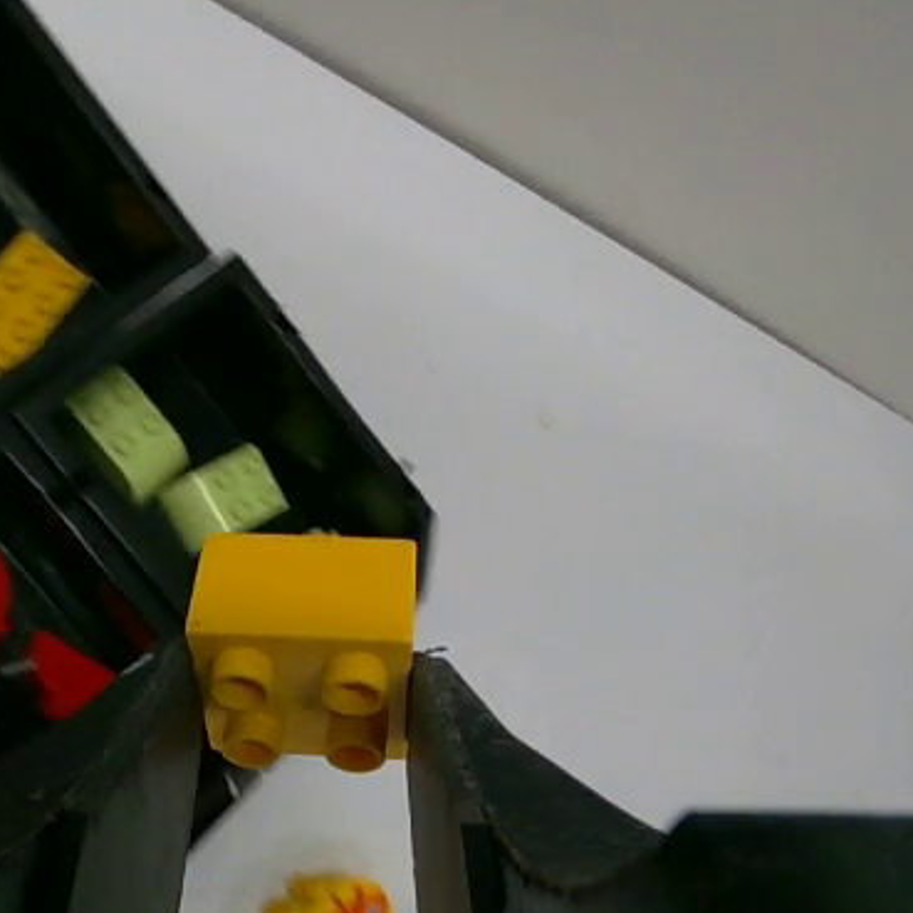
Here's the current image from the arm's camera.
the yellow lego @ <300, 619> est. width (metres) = 0.031
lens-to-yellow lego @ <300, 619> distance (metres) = 0.135
